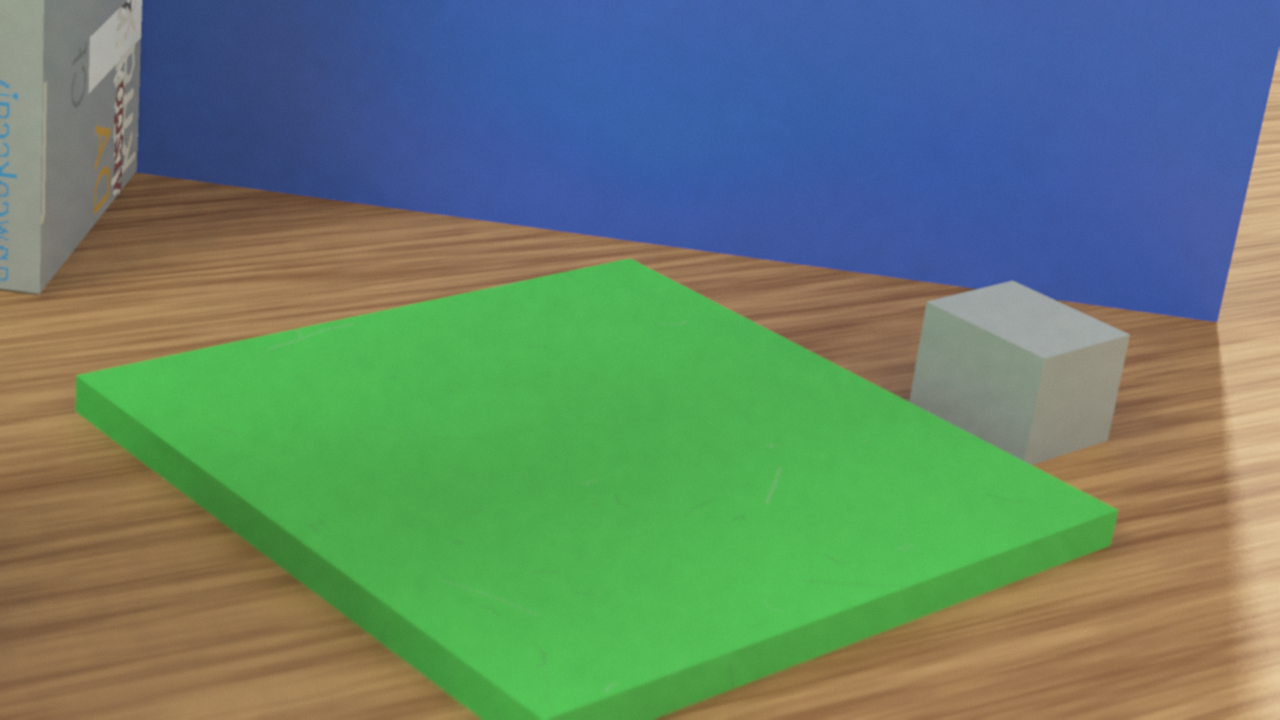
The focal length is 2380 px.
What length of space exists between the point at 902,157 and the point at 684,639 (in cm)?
15.2

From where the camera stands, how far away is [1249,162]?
0.411 metres

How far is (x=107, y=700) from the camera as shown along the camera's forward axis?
27.2cm

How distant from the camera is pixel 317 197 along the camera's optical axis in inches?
16.90

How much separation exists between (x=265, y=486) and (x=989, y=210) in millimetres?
159

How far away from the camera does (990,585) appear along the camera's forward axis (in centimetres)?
32.0

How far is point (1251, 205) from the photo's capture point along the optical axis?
48.7cm

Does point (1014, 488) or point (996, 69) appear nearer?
point (1014, 488)

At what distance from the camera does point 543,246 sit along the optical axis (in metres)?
0.420

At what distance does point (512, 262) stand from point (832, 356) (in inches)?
2.37

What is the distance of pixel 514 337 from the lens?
0.367 m

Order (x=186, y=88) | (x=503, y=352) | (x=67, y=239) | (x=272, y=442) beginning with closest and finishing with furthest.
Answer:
(x=272, y=442)
(x=503, y=352)
(x=67, y=239)
(x=186, y=88)

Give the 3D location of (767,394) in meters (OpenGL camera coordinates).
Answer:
(0.019, -0.005, -0.358)

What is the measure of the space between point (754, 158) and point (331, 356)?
10.0cm

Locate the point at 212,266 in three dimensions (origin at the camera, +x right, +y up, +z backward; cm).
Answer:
(-7.1, 1.5, -39.4)

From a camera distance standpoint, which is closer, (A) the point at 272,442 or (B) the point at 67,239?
(A) the point at 272,442

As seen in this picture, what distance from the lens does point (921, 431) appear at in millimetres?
352

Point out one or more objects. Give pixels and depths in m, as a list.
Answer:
- block [1019,370]: 0.355 m
